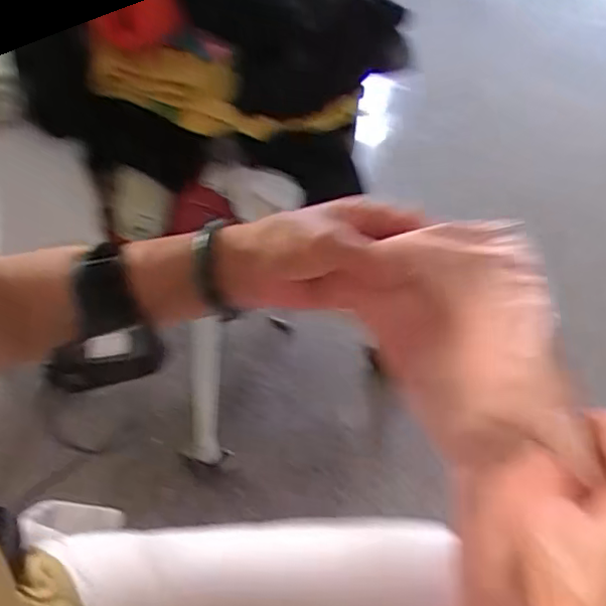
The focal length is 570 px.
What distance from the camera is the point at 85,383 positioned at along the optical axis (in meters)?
0.376

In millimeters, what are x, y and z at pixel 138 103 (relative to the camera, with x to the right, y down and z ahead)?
(-211, -257, 738)

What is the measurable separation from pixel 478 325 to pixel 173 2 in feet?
2.093

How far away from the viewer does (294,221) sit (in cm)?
37.6

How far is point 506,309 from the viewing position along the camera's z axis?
0.307 metres

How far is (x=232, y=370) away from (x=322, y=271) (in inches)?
33.76

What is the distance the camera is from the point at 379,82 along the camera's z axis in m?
1.976

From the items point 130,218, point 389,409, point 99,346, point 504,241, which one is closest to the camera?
point 504,241

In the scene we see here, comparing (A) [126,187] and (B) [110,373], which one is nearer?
(B) [110,373]

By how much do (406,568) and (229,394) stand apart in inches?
28.58

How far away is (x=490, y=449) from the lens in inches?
12.74

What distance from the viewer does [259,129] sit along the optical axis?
0.706 metres

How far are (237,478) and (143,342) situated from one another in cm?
68.3

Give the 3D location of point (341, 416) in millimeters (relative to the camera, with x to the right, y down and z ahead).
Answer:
(70, 205, 1042)

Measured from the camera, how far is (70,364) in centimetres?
37.4

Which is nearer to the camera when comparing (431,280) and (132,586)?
(431,280)

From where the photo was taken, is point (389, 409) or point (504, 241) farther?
point (389, 409)

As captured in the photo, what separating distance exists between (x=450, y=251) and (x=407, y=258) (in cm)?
2.7

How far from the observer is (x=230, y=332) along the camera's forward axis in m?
1.250

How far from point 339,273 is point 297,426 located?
739 millimetres

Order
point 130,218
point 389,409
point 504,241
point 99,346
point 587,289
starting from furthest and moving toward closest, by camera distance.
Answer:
1. point 587,289
2. point 389,409
3. point 130,218
4. point 99,346
5. point 504,241

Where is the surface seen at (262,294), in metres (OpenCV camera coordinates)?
(-0.028, -0.006, 0.398)

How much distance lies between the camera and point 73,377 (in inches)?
14.77
